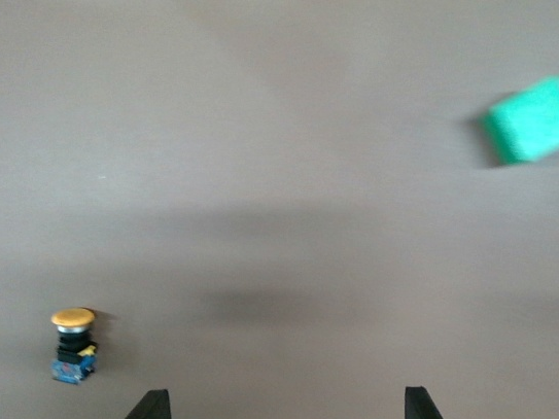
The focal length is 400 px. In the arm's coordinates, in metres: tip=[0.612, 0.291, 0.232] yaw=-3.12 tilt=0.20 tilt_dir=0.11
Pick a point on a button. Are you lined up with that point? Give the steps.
Button: pixel (73, 345)
Spot straight below the gripper: (347, 277)
Offset right in the picture: about -0.293 m
Offset up in the picture: about -0.076 m
Picture right, in the arm's axes = (cos(yaw), sin(yaw)) = (cos(-3.12), sin(-3.12)) = (-1.000, -0.022)
Picture up, in the arm's axes = (-sin(yaw), cos(yaw)) = (0.022, -1.000)
Move = offset right * picture right + offset up * picture up = -0.293 * (-1.000, -0.022) + (-0.076) * (0.022, -1.000) = (0.291, 0.082) m
Target = tip + move = (0.612, 0.291) + (0.291, 0.082) = (0.903, 0.373) m
Length of the move = sqrt(0.291^2 + 0.082^2) = 0.302 m
Lined up (within 0.02 m)? 0.302 >= 0.02, so no
